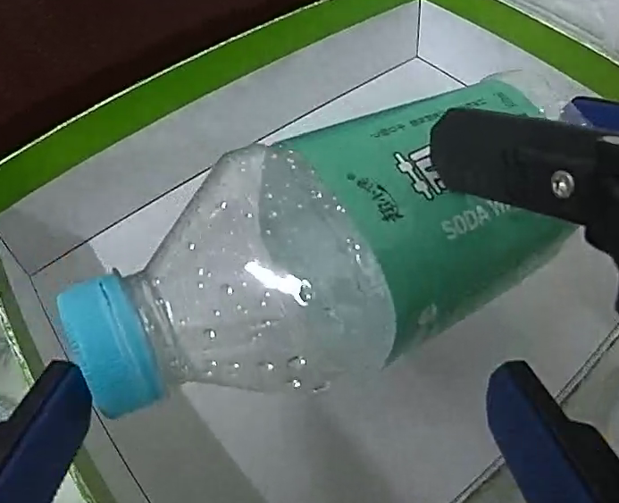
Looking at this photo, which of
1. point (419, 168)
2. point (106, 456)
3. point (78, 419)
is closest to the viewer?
point (78, 419)

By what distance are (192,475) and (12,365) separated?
0.10 m

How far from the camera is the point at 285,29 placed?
256 mm

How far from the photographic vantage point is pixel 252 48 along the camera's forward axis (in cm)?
25.3

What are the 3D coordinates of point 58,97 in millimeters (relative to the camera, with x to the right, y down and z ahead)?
(-113, -68, 221)

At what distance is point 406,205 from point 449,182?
0.01 meters

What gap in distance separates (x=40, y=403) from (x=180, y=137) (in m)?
0.19

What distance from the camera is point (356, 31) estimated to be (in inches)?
11.31

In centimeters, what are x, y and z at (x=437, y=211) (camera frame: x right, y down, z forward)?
(2.7, -0.8, 11.5)

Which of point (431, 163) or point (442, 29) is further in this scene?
point (442, 29)

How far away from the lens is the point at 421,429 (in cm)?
19.7

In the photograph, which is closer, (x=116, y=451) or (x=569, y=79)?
(x=116, y=451)

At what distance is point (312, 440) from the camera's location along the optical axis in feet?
0.65

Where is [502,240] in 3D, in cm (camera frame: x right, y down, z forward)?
(4.5, -0.2, 12.1)

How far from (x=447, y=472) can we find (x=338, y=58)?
0.22 m

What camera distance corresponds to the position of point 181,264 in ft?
0.36

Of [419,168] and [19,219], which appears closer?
[419,168]

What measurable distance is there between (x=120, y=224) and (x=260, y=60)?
108mm

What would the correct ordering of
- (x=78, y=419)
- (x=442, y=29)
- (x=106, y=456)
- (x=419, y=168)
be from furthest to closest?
(x=442, y=29) > (x=106, y=456) > (x=419, y=168) > (x=78, y=419)

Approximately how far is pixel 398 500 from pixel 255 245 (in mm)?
125

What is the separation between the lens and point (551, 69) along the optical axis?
25.6 cm

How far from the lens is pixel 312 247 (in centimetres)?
10.8

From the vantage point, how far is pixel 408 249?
0.11 m
